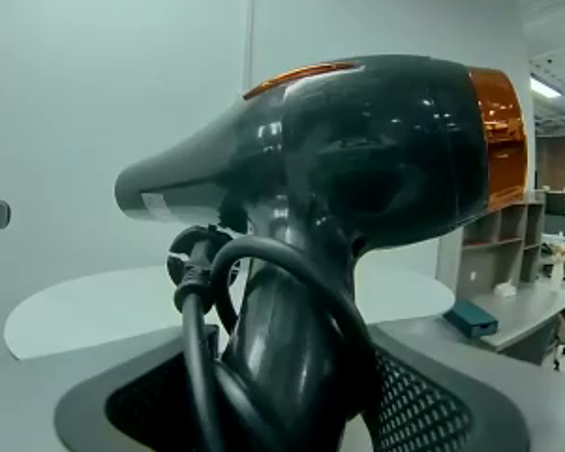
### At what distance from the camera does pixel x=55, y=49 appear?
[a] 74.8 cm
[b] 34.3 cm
a

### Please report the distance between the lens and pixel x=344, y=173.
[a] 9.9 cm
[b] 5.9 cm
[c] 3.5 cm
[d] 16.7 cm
a

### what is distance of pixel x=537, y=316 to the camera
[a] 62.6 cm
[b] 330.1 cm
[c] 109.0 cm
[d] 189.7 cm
c

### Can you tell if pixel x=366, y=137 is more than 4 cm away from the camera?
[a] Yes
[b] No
a

